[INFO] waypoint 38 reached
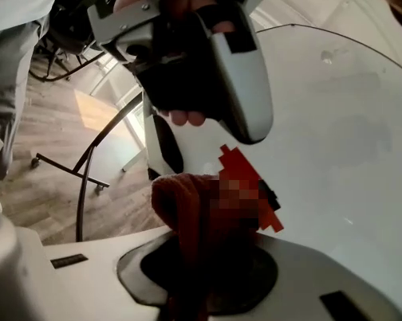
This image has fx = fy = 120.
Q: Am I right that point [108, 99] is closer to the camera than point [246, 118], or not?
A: no
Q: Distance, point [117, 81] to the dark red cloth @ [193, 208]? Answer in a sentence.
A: I'd say 250.8 centimetres.
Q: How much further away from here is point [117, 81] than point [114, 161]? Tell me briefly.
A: About 47.1 centimetres further away.
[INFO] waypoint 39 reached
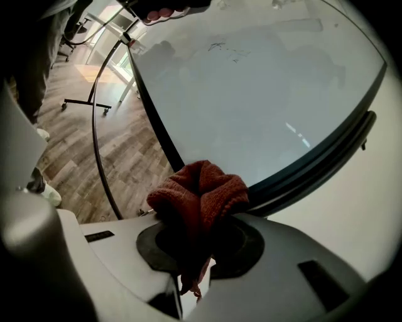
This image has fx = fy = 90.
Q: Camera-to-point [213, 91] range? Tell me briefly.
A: Approximately 11.0 centimetres.
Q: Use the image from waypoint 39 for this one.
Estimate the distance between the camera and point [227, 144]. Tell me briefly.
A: 11.2 centimetres.
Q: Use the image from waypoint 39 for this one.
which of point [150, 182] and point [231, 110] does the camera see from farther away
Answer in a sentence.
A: Point [150, 182] lies farther out.
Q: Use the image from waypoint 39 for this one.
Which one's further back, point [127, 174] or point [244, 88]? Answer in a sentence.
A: Point [127, 174] is further away.
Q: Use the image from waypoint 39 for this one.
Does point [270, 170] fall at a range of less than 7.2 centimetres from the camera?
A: no
